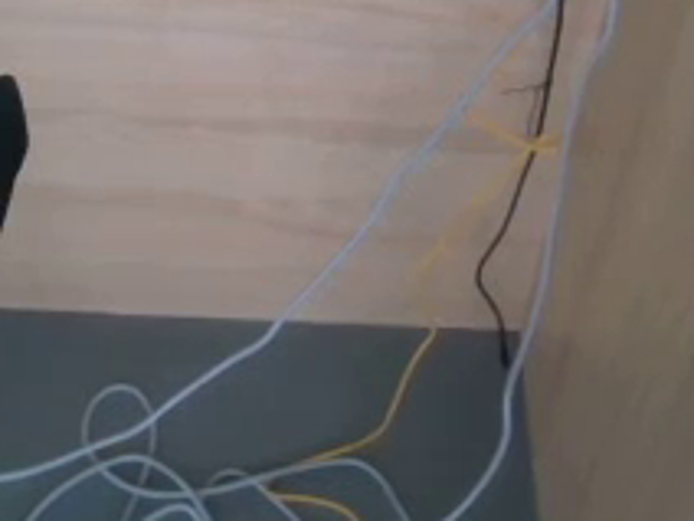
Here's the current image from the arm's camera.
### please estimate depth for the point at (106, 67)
1.018 metres

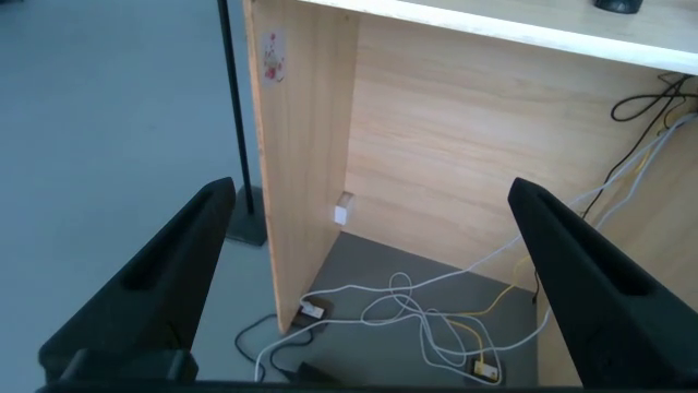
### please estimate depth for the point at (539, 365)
1.056 metres

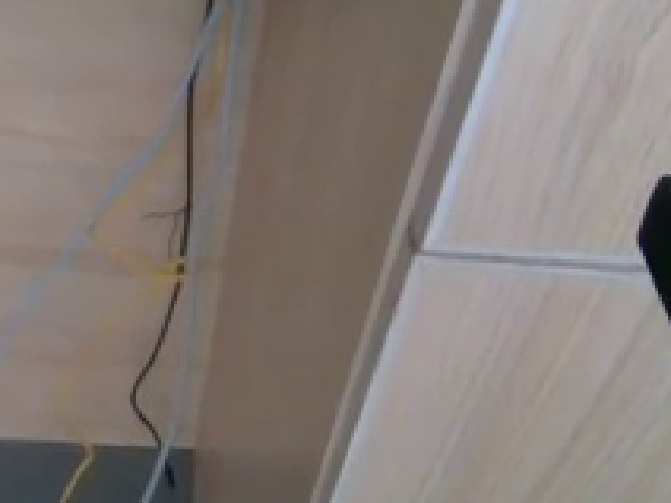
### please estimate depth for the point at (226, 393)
0.888 metres

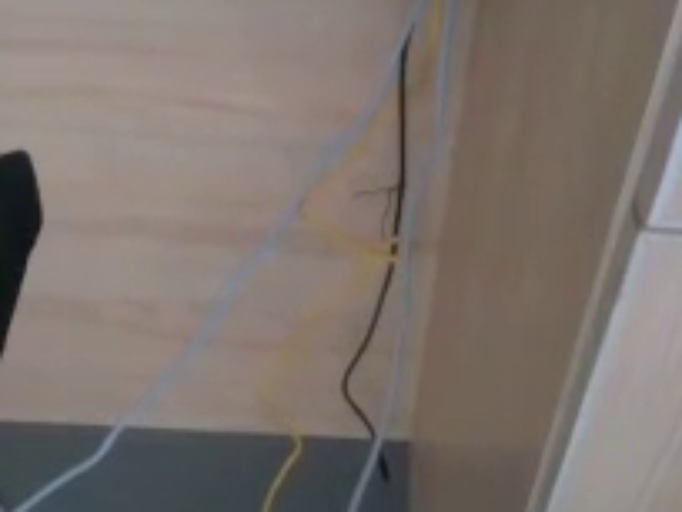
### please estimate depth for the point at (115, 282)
1.094 metres

